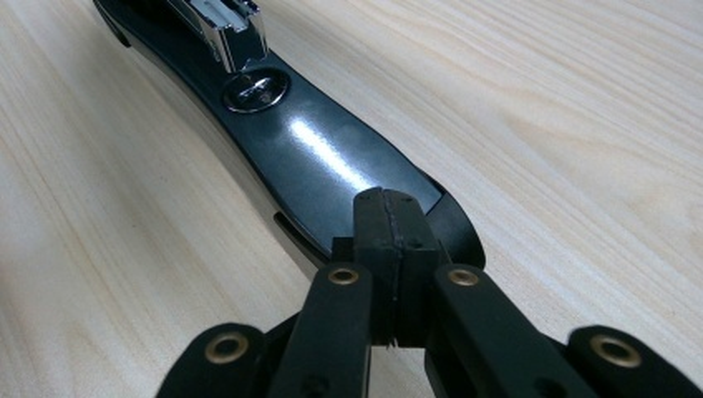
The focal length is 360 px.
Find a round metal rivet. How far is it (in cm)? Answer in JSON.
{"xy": [257, 90], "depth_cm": 14.3}
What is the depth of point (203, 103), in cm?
14.4
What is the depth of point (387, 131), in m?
0.155
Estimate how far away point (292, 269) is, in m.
0.125
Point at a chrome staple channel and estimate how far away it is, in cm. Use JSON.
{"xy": [223, 29], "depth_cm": 12.1}
